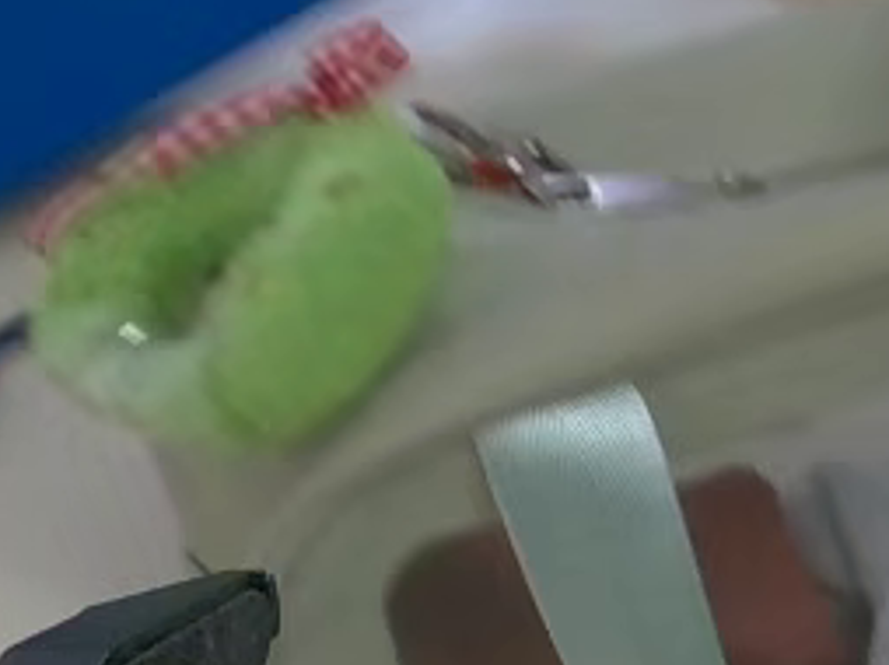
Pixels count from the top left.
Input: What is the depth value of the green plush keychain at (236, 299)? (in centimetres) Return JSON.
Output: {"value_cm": 17.3}
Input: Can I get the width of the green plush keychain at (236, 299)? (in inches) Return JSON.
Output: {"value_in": 2.3}
